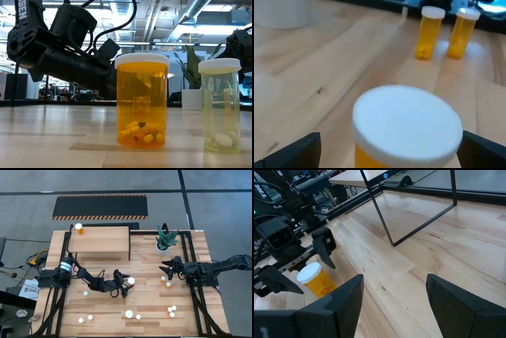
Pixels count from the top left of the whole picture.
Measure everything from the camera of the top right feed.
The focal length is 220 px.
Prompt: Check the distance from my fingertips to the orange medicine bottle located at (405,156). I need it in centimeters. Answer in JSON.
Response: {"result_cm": 3.5}

